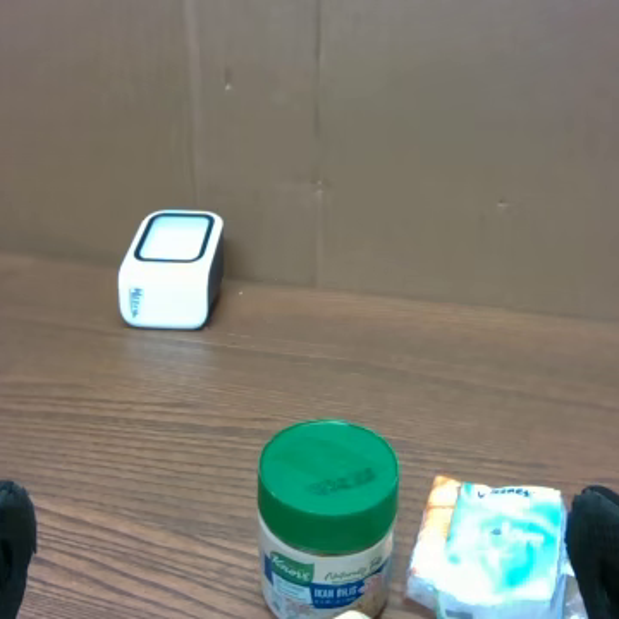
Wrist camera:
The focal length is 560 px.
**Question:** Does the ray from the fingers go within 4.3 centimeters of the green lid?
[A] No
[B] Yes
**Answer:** A

